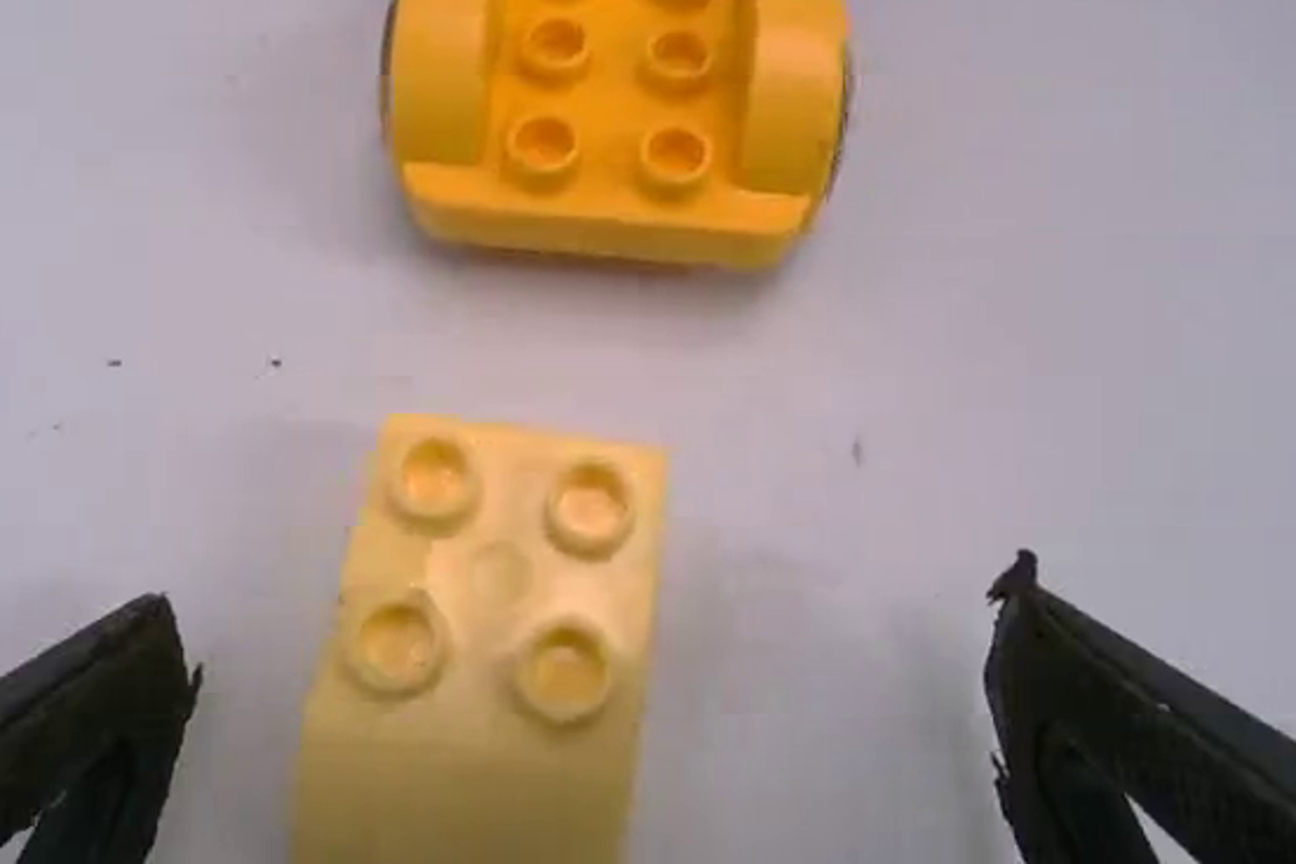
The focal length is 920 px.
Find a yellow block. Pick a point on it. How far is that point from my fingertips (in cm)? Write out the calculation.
Where the fingertips would meet: at (588, 642), depth ≈ 9.5 cm
Yellow block: at (473, 717), depth ≈ 8.8 cm
Forward = object depth − fingertip depth = 8.8 − 9.5 = -0.7 cm
Right of the fingertips ≈ -1.1 cm
Down from the fingertips ≈ 0.5 cm
Total distance = √(forward² + right² + down²) = √((-0.7)² + (-1.1)² + 0.5²) = 1.4 cm
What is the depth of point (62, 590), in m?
0.110
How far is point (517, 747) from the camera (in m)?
0.087
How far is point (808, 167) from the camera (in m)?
0.115
